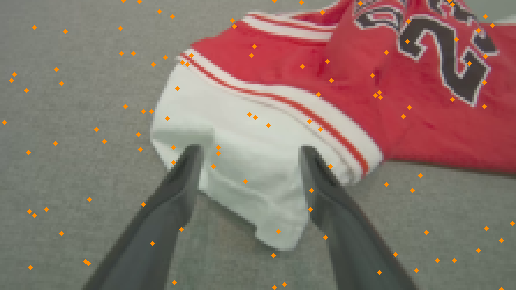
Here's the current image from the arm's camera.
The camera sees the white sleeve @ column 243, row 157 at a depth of 4 inches.
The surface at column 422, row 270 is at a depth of 5 inches.
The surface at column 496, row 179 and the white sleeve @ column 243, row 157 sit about 7 inches from each other.
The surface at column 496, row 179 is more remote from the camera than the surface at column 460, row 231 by 1 inch.
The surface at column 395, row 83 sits 8 inches from the camera.
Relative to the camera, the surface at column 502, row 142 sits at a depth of 7 inches.
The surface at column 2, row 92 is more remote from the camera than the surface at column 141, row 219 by 3 inches.
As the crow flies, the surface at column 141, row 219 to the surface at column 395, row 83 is 8 inches.
